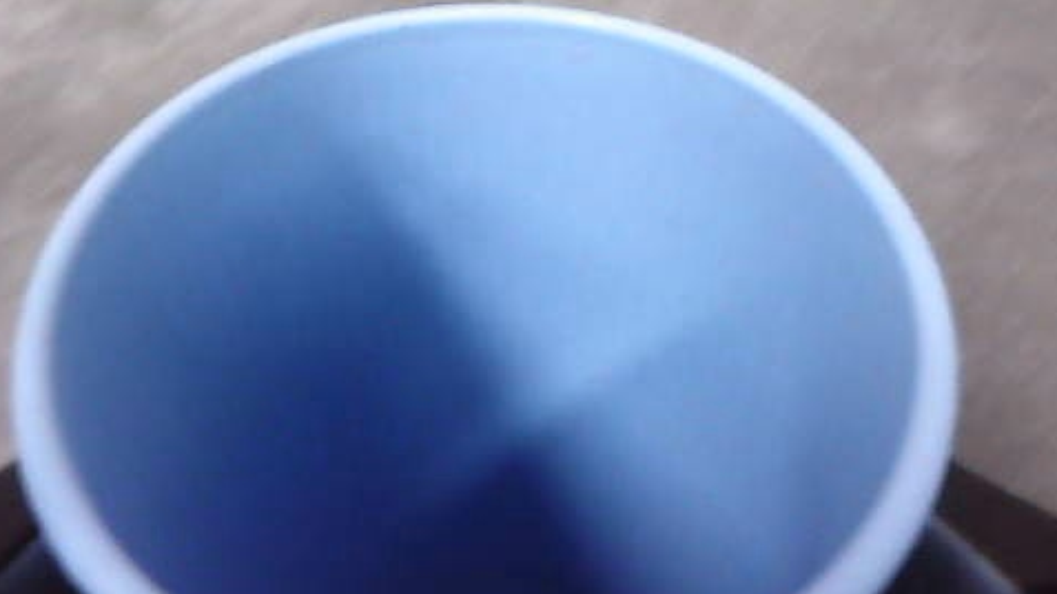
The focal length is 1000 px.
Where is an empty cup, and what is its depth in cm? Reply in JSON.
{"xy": [490, 320], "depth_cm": 12.7}
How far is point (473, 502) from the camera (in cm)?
14.3
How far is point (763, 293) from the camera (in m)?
0.101
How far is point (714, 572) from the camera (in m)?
0.117
